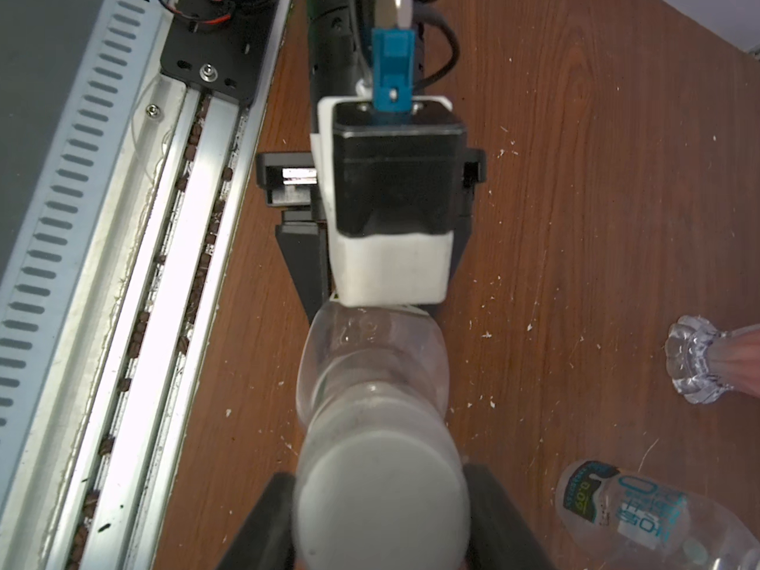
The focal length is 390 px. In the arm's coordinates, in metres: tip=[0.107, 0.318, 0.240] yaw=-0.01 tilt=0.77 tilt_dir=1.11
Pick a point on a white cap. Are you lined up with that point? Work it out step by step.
White cap: at (382, 520)
Going straight down, the gripper lands at: (365, 491)
Gap right in the picture ≈ -0.003 m
Gap up in the picture ≈ -0.001 m
Picture right, in the arm's axes = (cos(yaw), sin(yaw)) = (cos(-0.01), sin(-0.01)) = (1.000, -0.010)
Picture up, in the arm's axes = (-sin(yaw), cos(yaw)) = (0.010, 1.000)
Move = gap right * picture right + gap up * picture up = -0.003 * (1.000, -0.010) + (-0.001) * (0.010, 1.000) = (-0.003, -0.001) m
Target = tip + move = (0.107, 0.318) + (-0.003, -0.001) = (0.104, 0.317) m
Distance to move = sqrt((-0.003)^2 + (-0.001)^2) = 0.003 m
Lined up (within 0.02 m)? 0.003 < 0.02, so yes
